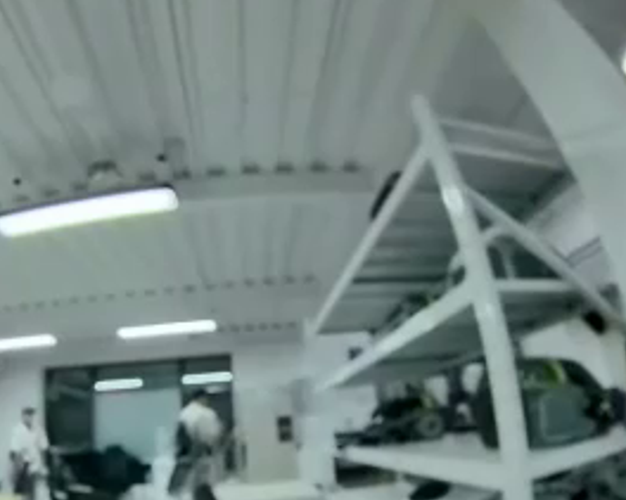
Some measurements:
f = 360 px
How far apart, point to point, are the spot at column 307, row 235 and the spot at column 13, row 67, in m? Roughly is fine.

~2.6 meters

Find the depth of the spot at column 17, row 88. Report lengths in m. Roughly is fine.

~1.5 meters

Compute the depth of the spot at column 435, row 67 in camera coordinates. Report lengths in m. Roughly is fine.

~2.0 meters

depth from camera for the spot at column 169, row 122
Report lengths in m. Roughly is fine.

~2.0 meters

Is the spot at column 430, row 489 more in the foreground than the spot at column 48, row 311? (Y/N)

Y

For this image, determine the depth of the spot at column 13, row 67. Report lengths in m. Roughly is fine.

~1.4 meters

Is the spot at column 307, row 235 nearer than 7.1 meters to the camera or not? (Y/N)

Y

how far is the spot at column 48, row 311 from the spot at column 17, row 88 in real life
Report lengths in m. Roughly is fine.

~3.2 meters

